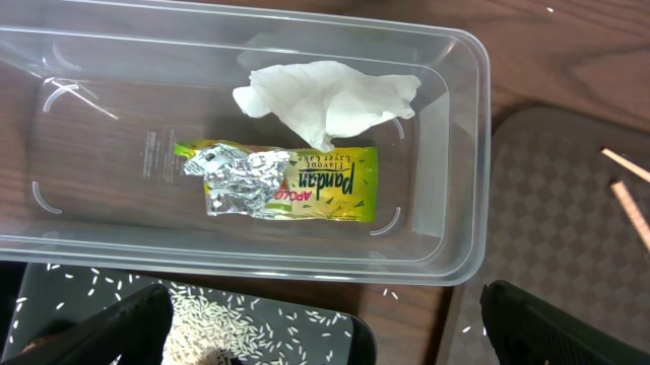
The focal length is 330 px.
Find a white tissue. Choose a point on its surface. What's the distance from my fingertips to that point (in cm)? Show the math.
Where the fingertips would meet: at (324, 300), depth: about 9.5 cm
White tissue: at (330, 100), depth: about 20.6 cm
Ahead = object depth - fingertip depth = 20.6 - 9.5 = 11.1 cm
Right of the fingertips: about 0.3 cm
Down from the fingertips: about -8.5 cm
Total distance = sqrt(ahead^2 + right^2 + down^2) = sqrt(11.1^2 + 0.3^2 + (-8.5)^2) = 14.0 cm
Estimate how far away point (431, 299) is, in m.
0.257
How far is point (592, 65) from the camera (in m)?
0.277
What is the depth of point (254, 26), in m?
0.174
